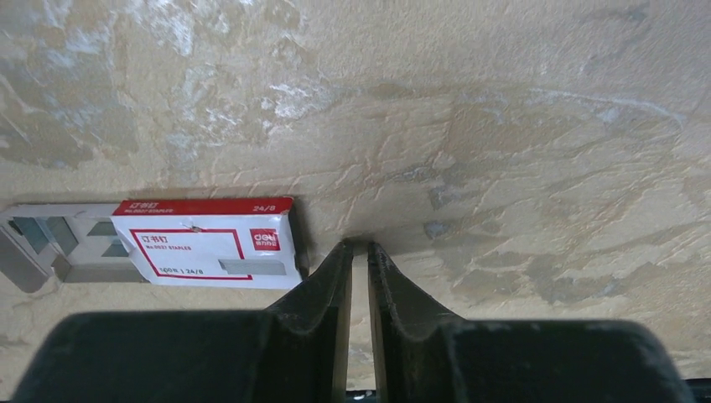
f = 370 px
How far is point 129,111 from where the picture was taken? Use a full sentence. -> Point 129,111 has a depth from the camera of 12.0 centimeters.
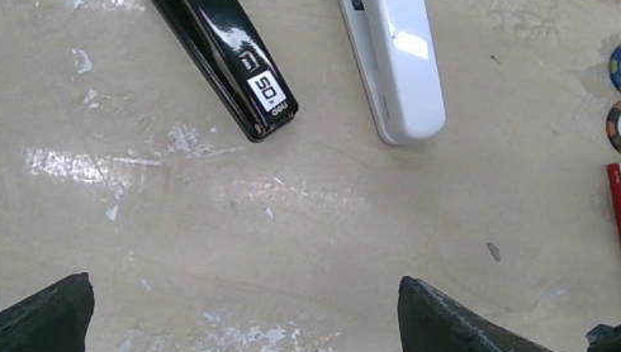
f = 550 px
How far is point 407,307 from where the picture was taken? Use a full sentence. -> Point 407,307 has a depth from the camera of 13.8 centimeters.
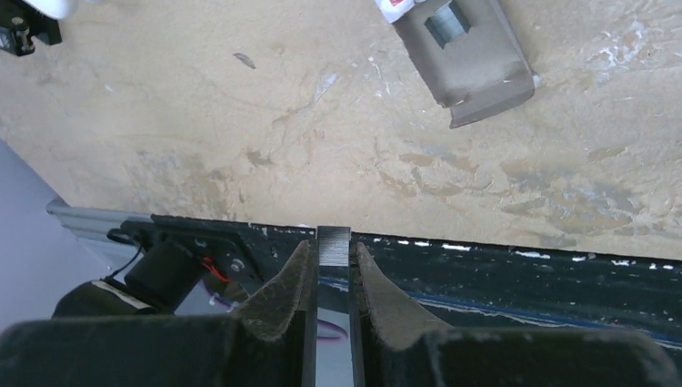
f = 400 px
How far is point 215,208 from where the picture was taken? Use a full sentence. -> Point 215,208 has a depth from the camera of 36.6 centimeters.
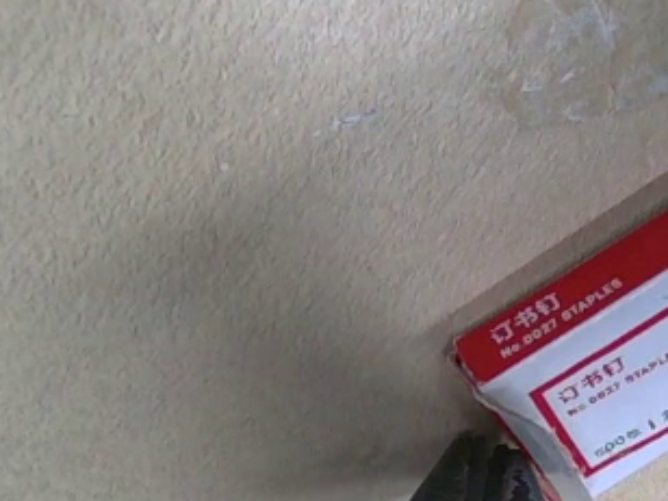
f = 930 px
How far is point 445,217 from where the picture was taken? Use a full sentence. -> Point 445,217 has a depth from the camera of 12.0 centimeters.
